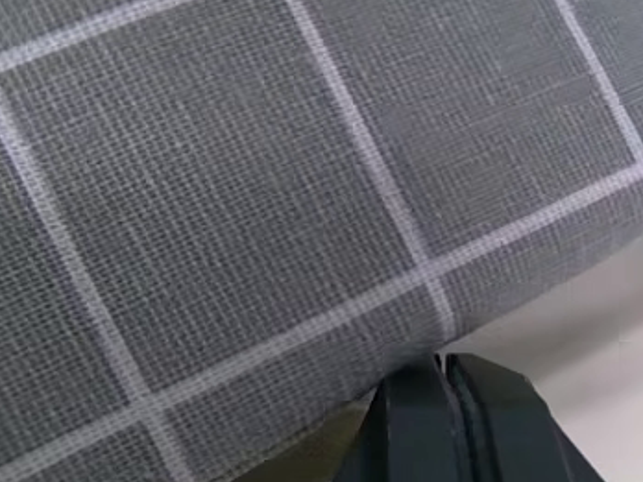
How far off is the spot at 45,300 from whoever took this picture?
Answer: 8.3 cm
camera to the spot at 381,163 distance pls
Answer: 9.3 cm
Does the spot at 562,388 appear closer to the camera than the spot at 427,263 in this picture? (yes/no)
Answer: no
From the camera's point of view, how much farther is the spot at 621,337 than the spot at 451,23?
Answer: 2.7 cm
Quick one: depth of the spot at 152,122?
Answer: 9.0 cm
